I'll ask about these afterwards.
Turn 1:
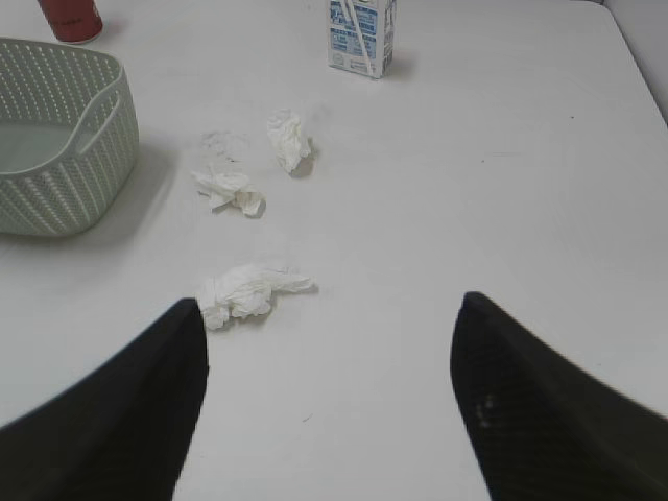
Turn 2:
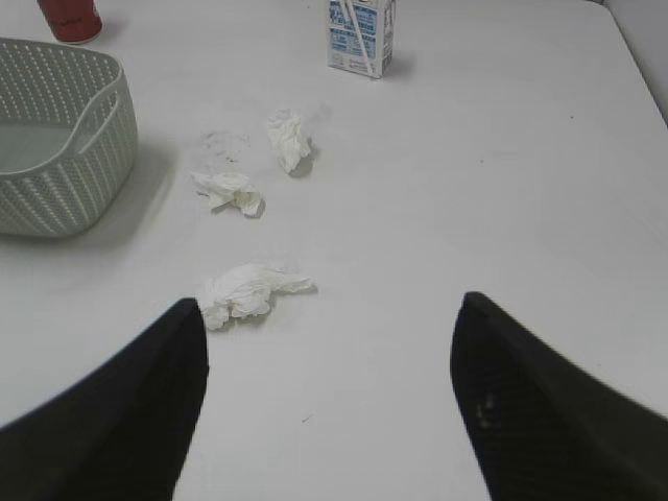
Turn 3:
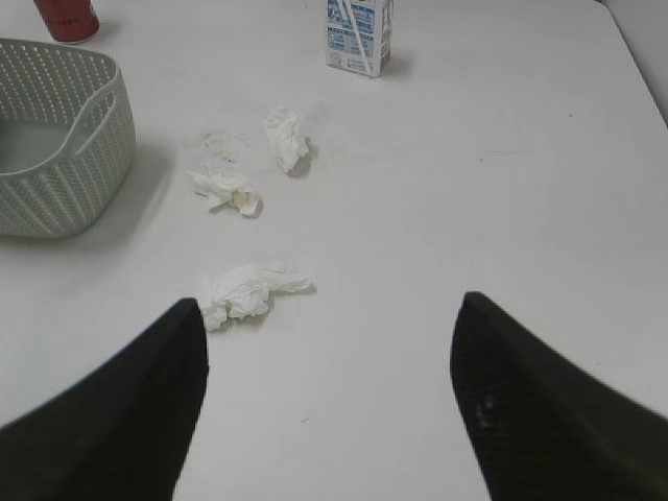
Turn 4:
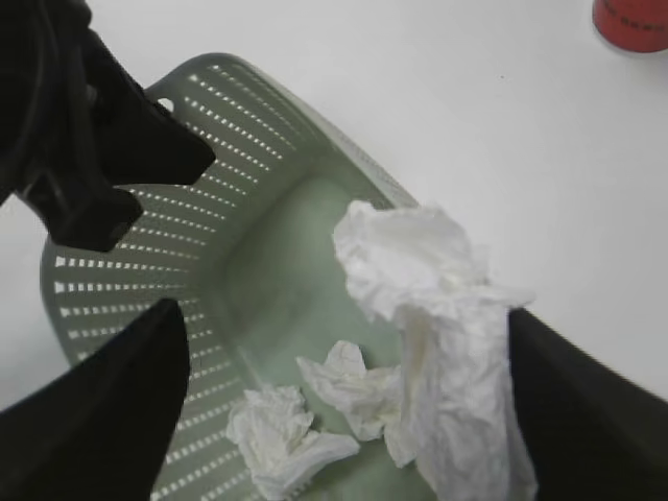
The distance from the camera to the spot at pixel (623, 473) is 6 centimeters.
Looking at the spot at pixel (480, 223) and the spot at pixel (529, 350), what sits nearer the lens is the spot at pixel (529, 350).
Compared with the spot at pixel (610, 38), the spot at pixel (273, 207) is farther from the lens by 5 centimeters.
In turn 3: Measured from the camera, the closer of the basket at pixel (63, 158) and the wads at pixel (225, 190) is the basket.
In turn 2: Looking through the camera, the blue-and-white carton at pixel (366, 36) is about 50 centimeters away.
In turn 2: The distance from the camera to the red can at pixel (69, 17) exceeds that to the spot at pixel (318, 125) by 8 centimeters.
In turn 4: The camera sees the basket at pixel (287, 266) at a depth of 32 centimeters.
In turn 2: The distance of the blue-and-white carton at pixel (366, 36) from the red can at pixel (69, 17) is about 34 centimeters.
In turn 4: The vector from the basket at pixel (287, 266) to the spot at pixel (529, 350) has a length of 23 centimeters.
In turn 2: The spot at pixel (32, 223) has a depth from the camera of 38 centimeters.
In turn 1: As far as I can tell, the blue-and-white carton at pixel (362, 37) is 51 centimeters from the camera.
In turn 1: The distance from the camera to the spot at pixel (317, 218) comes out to 42 centimeters.
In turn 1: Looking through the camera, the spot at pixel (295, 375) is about 34 centimeters away.
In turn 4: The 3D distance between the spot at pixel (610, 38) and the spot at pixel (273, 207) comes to 21 centimeters.
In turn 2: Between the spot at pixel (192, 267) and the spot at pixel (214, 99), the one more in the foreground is the spot at pixel (192, 267).
